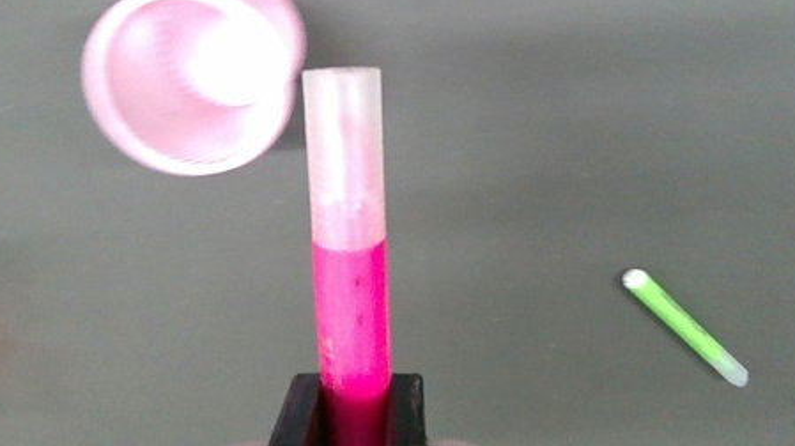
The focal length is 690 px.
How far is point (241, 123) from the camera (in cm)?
37.9
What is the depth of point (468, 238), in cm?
46.0
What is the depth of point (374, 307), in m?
0.14
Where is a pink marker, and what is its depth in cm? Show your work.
Pixel: (344, 96)
Edges: (317, 336), (388, 332)
Apparent size = √((388 - 317)² + (336 - 332)²) = 71 px
Physical size ≈ 1.5 cm
Distance from the camera = focal length × physical size / apparent size = 690 × 1.5 / 71 = 14.6 cm
